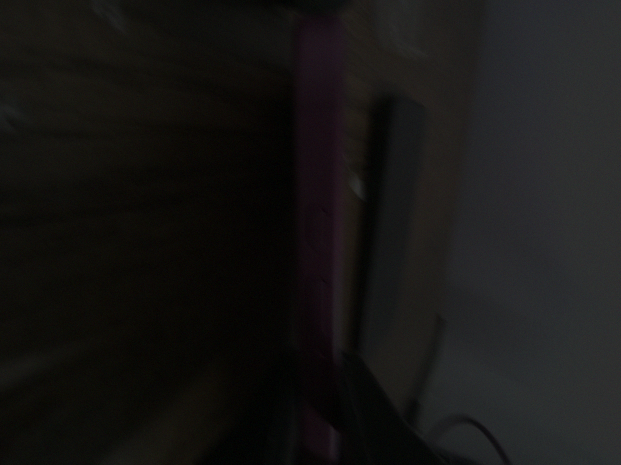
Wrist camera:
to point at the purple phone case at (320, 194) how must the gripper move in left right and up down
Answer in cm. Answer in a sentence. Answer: I'd say 0.1 cm to the right and 4.8 cm up.
